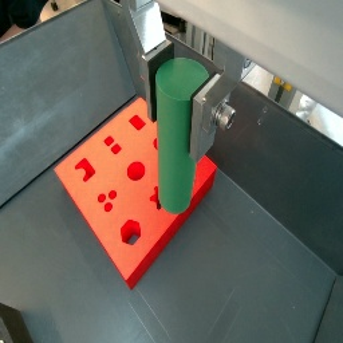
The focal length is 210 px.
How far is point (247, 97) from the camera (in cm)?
37.4
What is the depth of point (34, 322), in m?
0.33
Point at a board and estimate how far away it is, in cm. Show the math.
Pixel: (127, 201)
Edge pixels: (88, 141), (176, 229)
Apparent span = √((176 − 88)² + (229 − 141)²) = 124 px
Actual span ≈ 23.0 cm
Depth = focal length × actual span / apparent span = 210 × 23.0 / 124 = 39.0 cm
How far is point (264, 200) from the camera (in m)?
0.41
